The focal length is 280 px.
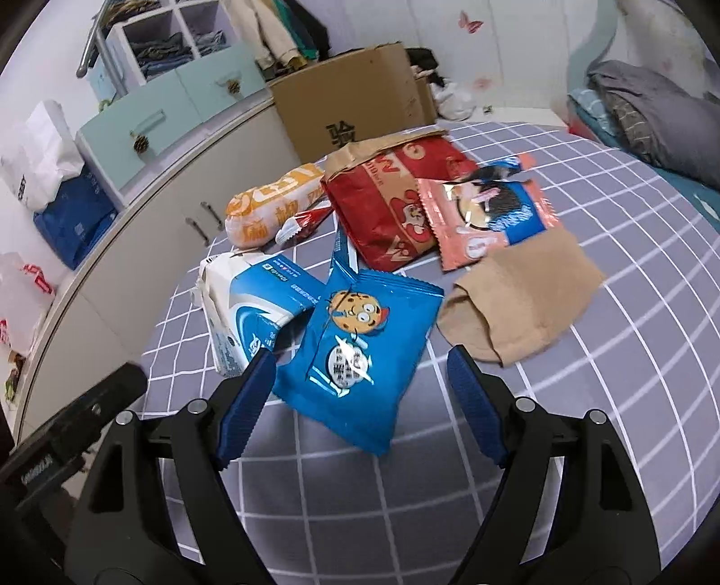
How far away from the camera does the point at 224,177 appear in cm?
73.5

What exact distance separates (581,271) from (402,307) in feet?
0.317

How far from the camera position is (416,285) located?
14.5cm

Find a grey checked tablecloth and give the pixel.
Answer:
(585, 405)

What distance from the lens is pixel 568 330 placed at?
11.3 cm

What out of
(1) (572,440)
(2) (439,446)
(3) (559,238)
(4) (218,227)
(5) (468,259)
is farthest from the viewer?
(4) (218,227)

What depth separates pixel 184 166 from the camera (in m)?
0.609

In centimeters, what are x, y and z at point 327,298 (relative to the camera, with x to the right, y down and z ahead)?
(-1.8, 1.0, 14.3)

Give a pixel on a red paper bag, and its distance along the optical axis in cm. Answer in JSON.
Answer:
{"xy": [386, 202], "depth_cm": 16.6}

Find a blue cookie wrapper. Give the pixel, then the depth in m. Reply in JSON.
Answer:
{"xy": [360, 355], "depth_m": 0.123}

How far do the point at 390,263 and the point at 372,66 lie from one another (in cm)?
80.1

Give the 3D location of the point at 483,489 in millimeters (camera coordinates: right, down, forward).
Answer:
(51, 88, 82)

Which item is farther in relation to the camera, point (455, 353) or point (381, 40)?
point (381, 40)

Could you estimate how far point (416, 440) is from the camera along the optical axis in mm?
107

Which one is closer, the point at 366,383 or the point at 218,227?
the point at 366,383

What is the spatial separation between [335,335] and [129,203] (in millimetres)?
793

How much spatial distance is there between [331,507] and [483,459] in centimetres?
7.1

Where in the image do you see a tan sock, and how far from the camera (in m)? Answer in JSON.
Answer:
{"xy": [522, 306], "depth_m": 0.118}

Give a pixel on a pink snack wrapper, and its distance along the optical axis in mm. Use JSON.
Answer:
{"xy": [486, 211], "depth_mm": 157}

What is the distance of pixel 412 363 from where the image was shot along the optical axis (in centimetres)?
12.7

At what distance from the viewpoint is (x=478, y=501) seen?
7.9 centimetres

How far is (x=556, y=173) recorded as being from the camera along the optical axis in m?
0.194
